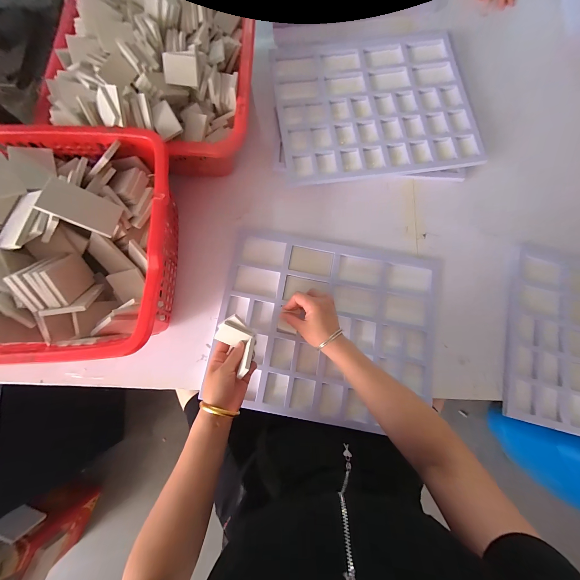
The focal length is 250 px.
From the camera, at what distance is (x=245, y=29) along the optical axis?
0.47 meters

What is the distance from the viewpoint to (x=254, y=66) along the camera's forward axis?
22.89 inches

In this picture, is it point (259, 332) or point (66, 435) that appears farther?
point (66, 435)

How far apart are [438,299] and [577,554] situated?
182.9cm

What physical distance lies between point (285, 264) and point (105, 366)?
40.5 centimetres

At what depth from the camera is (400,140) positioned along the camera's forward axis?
54.4cm

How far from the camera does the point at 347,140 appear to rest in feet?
1.79

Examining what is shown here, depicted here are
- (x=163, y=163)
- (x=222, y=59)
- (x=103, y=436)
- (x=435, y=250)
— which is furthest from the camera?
(x=103, y=436)

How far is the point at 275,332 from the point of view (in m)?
0.50

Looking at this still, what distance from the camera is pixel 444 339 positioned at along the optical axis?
0.51m

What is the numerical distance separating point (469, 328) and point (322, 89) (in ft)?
1.97

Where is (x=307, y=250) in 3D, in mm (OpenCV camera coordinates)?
(37, -83, 530)

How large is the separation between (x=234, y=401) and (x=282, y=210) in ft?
1.26

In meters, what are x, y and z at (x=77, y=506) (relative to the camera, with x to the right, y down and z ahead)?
(-0.823, 0.838, 0.977)

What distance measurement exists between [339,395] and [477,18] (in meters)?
0.97

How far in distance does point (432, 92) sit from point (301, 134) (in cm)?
31.1

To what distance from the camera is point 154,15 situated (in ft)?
1.36

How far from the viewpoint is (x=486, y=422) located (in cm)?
112.2

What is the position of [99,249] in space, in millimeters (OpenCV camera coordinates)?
(-311, -67, 413)

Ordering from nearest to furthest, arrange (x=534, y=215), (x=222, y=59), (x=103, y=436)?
(x=222, y=59)
(x=534, y=215)
(x=103, y=436)

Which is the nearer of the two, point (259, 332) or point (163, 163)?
point (163, 163)

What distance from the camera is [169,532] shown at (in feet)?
1.02
